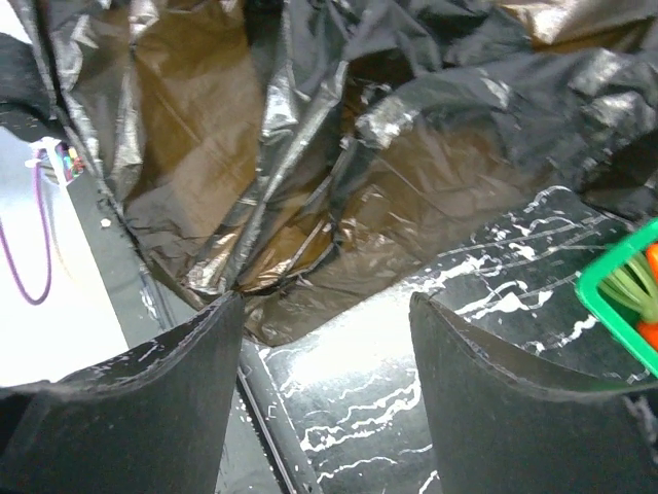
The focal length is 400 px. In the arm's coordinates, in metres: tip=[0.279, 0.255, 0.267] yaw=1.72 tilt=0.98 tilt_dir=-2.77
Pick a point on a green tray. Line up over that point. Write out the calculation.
Green tray: at (615, 318)
Going straight down, the gripper lands at: (328, 303)
Gap right in the image ≈ 0.152 m
Gap up in the image ≈ -0.020 m
Image right, in the arm's axes = (cos(yaw), sin(yaw)) = (cos(1.72), sin(1.72)) = (-0.149, 0.989)
Image up, in the arm's axes = (-sin(yaw), cos(yaw)) = (-0.989, -0.149)
Move = gap right × image right + gap up × image up = 0.152 × (-0.149, 0.989) + (-0.020) × (-0.989, -0.149) = (-0.003, 0.153) m
Target = tip + move = (0.279, 0.255) + (-0.003, 0.153) = (0.276, 0.408) m
Distance to move = √((-0.003)² + 0.153²) = 0.153 m
Lined up to begin with (within 0.02 m)? 0.153 ≥ 0.02, so no
